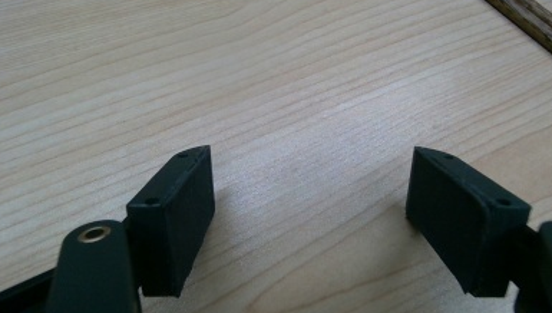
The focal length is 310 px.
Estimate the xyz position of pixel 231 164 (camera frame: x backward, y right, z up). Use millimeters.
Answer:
(-114, -16, -3)

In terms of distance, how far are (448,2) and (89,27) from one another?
0.182 m

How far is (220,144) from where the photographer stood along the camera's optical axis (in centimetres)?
11.8

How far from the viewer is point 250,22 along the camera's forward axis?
152 millimetres

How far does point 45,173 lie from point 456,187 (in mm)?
131

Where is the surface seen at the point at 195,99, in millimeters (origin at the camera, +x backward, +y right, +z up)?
(-129, -33, 23)

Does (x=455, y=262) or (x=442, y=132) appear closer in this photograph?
(x=455, y=262)

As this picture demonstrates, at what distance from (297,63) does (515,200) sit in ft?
0.325

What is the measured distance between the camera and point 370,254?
3.87 inches

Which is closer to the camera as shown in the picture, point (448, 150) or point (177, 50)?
point (448, 150)

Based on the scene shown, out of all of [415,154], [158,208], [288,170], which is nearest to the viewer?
[158,208]

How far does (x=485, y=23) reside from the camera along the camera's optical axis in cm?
15.1

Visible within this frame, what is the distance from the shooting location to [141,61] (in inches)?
5.48

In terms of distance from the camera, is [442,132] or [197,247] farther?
[442,132]

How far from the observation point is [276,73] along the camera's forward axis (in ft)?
0.444

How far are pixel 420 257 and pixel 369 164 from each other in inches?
1.38

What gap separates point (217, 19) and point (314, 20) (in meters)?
0.048

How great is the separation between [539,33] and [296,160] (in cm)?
13.6

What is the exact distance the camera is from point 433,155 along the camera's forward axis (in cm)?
8.3

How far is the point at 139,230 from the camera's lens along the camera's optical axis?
64 mm

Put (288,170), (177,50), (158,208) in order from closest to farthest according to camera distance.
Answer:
1. (158,208)
2. (288,170)
3. (177,50)

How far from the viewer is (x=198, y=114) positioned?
0.125 metres

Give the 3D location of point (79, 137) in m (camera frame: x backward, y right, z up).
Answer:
(-0.120, -0.075, 0.007)
